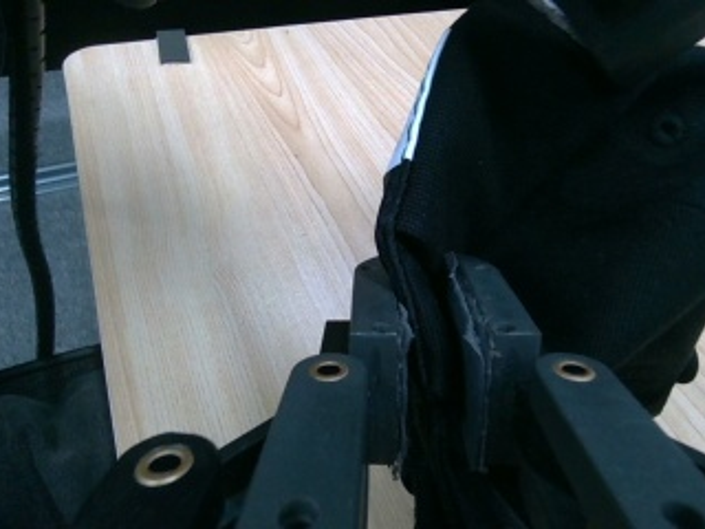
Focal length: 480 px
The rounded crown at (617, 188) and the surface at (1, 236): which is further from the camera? The surface at (1, 236).
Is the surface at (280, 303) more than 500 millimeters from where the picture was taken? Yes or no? No.
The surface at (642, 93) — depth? 87 millimeters.
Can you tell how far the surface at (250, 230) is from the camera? 253 millimeters.
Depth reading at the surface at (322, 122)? 318 millimeters.
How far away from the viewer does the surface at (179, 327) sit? 214 millimeters.
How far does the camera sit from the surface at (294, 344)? 210 millimeters.
